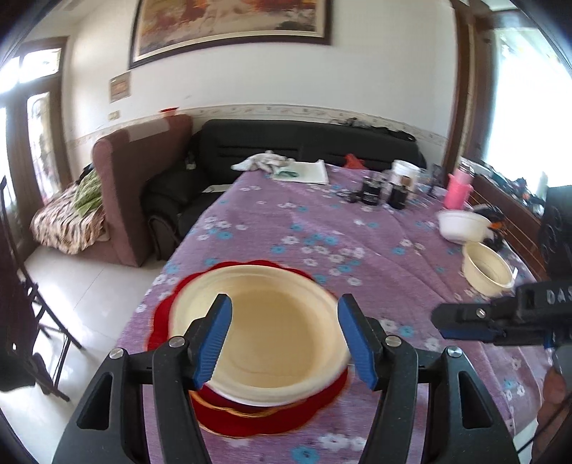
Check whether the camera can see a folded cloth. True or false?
True
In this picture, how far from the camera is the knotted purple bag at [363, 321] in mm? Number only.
Knotted purple bag not visible
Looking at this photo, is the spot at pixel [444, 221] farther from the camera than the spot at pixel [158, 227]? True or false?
False
